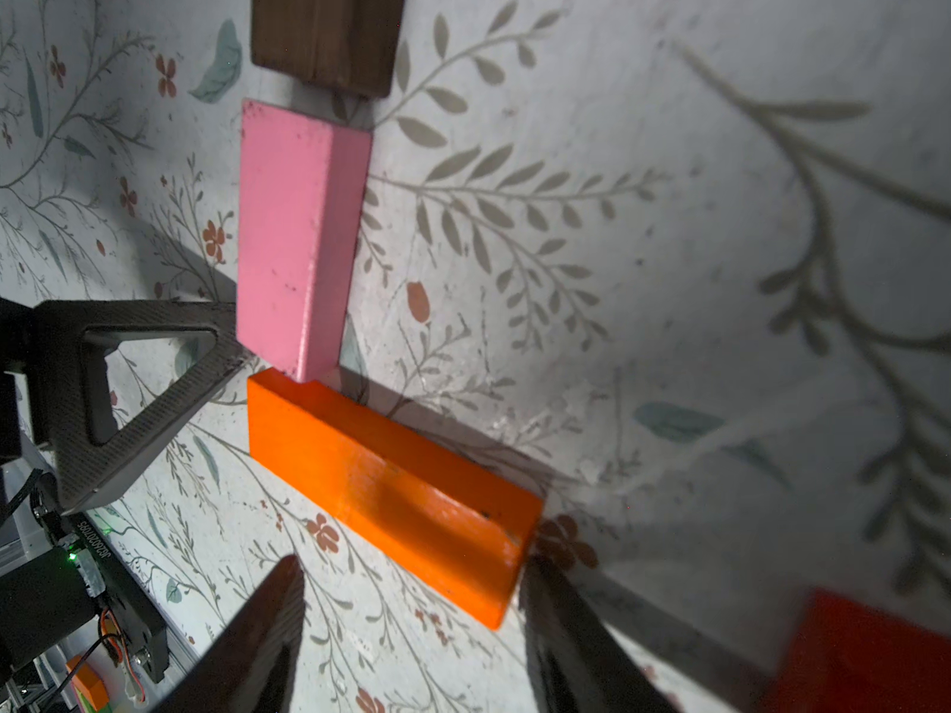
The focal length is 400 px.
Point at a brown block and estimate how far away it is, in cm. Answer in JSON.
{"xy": [323, 40], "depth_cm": 7.7}
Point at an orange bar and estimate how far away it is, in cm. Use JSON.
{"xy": [433, 508], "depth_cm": 9.3}
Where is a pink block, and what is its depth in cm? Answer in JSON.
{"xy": [302, 157], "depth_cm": 8.7}
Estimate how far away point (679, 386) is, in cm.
7.2
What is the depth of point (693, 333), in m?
0.069
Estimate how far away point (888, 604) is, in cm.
6.3
